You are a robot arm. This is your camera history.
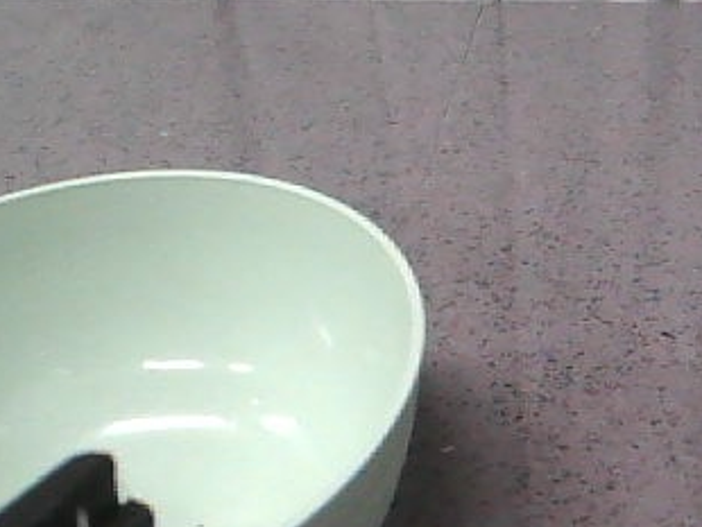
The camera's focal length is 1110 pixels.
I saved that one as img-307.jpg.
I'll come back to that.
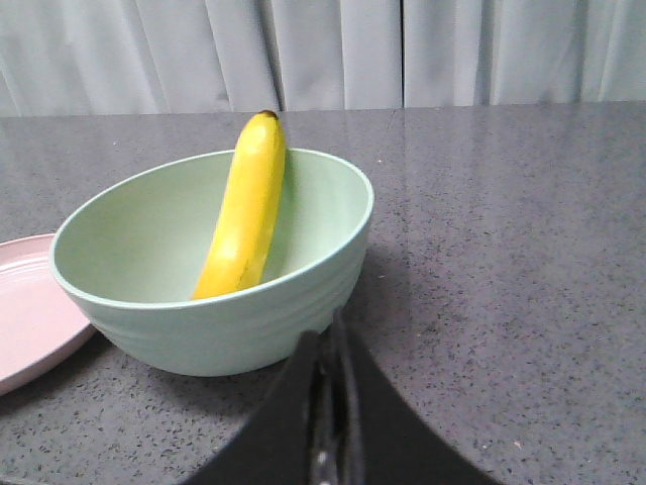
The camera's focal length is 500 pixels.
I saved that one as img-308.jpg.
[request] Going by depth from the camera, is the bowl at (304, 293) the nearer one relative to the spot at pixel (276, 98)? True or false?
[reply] true
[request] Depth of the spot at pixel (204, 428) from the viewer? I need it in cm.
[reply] 28.9 cm
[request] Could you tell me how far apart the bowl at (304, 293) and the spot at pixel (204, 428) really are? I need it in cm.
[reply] 10.8 cm
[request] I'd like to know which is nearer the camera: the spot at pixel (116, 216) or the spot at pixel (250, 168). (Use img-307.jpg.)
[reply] the spot at pixel (116, 216)
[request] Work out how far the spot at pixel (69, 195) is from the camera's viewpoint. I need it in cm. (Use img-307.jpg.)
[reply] 40.4 cm
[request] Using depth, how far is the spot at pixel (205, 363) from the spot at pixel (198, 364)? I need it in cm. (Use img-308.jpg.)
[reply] 0.4 cm
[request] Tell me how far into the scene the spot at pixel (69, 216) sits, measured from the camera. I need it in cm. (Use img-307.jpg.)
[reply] 40.7 cm
